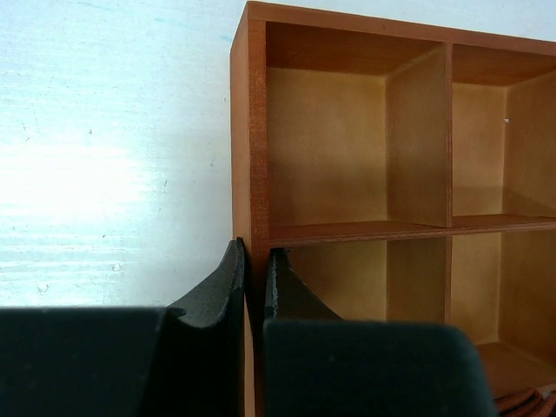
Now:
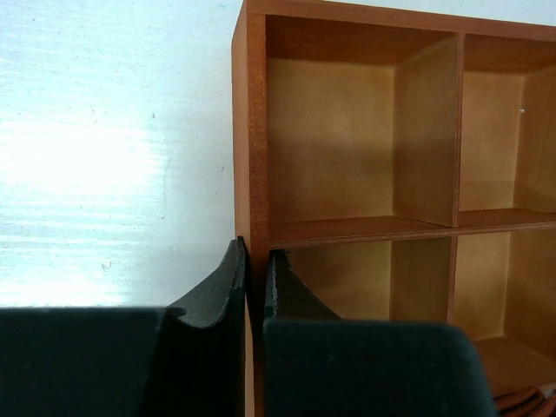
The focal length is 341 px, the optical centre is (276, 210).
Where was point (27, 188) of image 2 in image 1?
out of view
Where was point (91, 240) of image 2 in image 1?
[26, 262]
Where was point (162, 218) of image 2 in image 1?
[103, 236]
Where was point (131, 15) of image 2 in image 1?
[63, 31]
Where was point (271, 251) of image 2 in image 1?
on the gripper
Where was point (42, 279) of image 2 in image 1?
out of view
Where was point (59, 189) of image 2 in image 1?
out of view
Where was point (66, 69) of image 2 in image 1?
out of view
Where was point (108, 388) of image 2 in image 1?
on the gripper
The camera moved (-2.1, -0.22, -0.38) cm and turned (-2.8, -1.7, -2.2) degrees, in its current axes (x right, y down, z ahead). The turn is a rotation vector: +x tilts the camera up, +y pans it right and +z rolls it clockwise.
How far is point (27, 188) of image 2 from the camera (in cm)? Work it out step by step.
Same point in image 1: out of view, so can't triangulate
Depth ≈ 14.6 cm
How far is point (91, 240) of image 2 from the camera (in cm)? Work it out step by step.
Same point in image 1: (26, 262)
Lens distortion: small
Without the rotation = (26, 262) rotated by (2.8, 1.7, 2.2) degrees = (41, 235)
Shift in x = 41 − 91 = -50 px
Pixels from centre = 41 − 276 = -235 px
Depth = (focal length × move right − pixels from centre × move ahead) ÷ shift = (341 × (-2.1) − (-235) × (-0.38)) ÷ (-50) = (-716.1 − 89.3) ÷ (-50) = -805.4 ÷ (-50) = 16.1 cm
